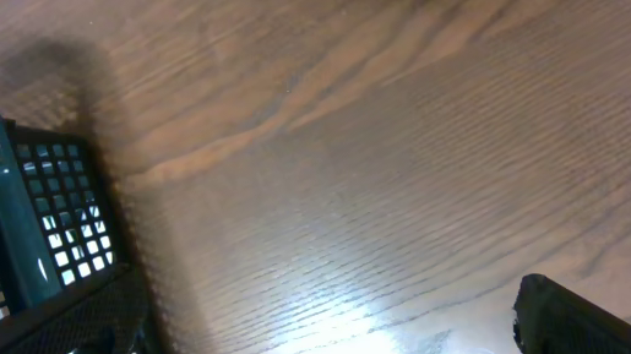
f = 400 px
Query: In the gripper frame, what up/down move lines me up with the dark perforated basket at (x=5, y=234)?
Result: 12.0 cm down
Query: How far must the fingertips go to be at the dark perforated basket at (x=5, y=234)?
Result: about 34.6 cm
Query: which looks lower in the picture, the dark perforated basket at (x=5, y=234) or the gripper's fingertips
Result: the gripper's fingertips
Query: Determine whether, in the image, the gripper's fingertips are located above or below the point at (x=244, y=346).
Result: above
